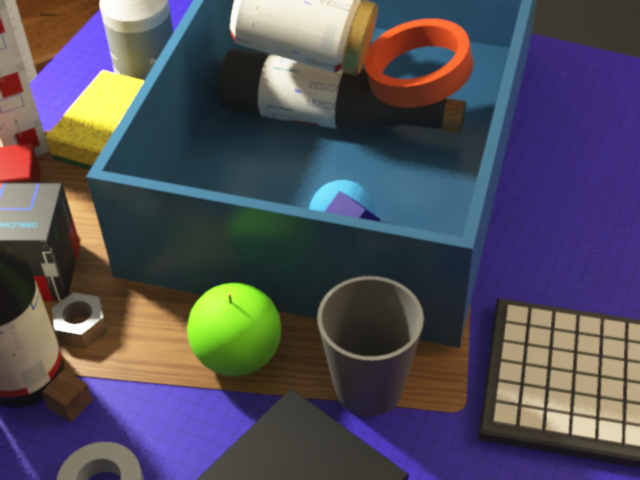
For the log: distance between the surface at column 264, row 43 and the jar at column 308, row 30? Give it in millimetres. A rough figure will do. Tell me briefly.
Estimated: 44 millimeters.
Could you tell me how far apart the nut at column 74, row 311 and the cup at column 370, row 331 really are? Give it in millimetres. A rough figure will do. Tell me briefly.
About 247 millimeters, straight-line.
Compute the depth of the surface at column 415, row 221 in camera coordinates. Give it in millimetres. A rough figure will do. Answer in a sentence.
That's 913 millimeters.
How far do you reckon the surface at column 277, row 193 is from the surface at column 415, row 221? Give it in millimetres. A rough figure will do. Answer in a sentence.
It's about 129 millimeters.
